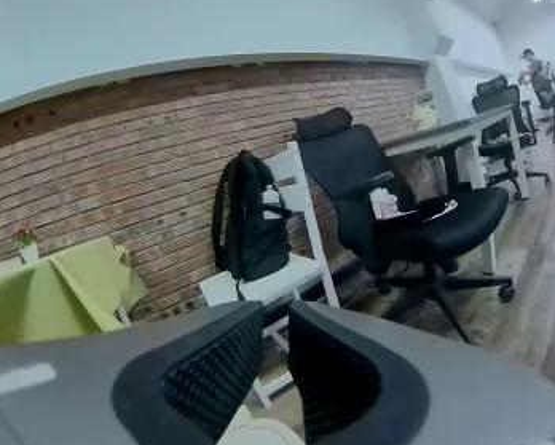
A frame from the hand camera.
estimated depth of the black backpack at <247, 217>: 91 cm
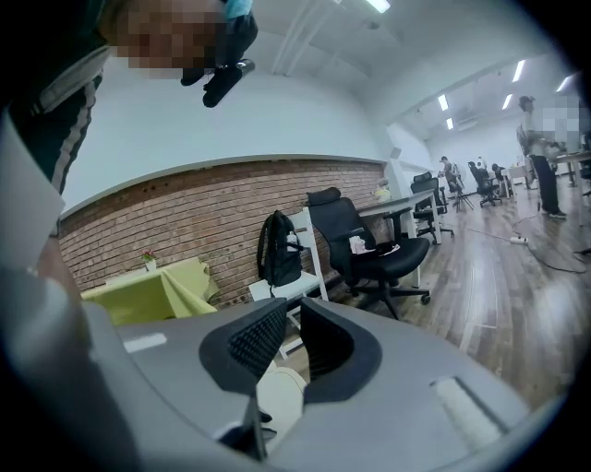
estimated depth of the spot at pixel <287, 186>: 130 cm
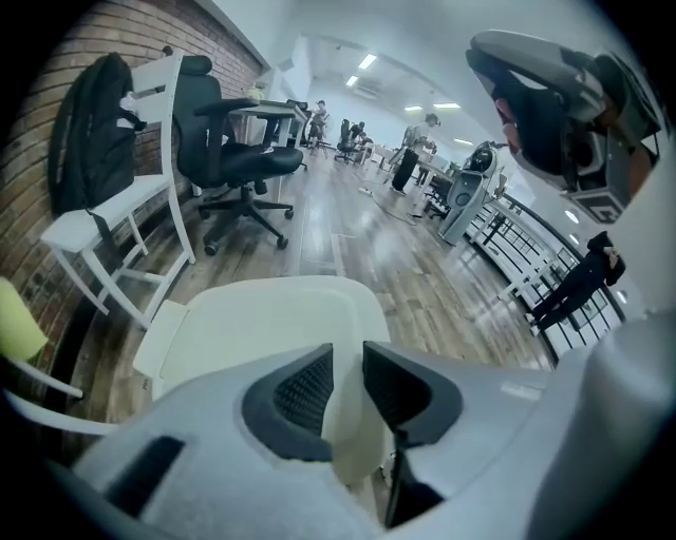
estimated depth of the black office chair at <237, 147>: 49 cm
